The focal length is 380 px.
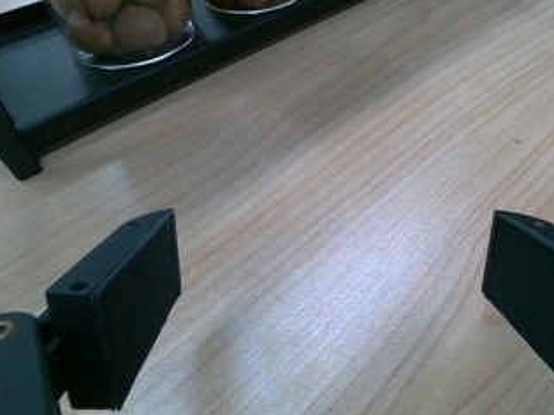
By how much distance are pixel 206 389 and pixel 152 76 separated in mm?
176

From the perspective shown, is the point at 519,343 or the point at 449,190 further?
the point at 449,190

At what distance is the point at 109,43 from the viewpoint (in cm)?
23.0

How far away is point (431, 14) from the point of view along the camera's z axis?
0.941 feet

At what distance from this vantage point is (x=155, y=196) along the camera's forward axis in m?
0.18

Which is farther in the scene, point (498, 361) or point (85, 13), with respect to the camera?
point (85, 13)

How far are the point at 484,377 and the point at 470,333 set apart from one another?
15 millimetres

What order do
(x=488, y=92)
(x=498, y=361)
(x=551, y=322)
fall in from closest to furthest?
(x=551, y=322)
(x=498, y=361)
(x=488, y=92)

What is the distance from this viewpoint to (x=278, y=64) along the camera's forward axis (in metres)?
0.25

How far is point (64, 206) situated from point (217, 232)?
7.7 centimetres

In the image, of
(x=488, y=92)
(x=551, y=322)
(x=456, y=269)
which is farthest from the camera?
(x=488, y=92)

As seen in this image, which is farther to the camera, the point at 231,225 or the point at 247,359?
the point at 231,225

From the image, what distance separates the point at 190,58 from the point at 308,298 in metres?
0.17

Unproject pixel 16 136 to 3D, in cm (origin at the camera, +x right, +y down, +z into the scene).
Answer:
(-11.8, -3.3, 17.9)

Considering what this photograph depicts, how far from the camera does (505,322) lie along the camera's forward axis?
5.16 inches

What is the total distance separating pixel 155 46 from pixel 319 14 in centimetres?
12.9

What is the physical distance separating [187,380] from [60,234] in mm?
92

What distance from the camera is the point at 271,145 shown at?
202 millimetres

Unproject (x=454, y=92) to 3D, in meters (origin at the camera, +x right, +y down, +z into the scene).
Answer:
(0.106, -0.068, 0.221)

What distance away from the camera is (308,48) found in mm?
266

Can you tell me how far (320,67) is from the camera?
24.8 cm

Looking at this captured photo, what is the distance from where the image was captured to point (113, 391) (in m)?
0.07

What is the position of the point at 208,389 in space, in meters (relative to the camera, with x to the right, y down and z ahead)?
(-0.022, 0.060, 0.126)
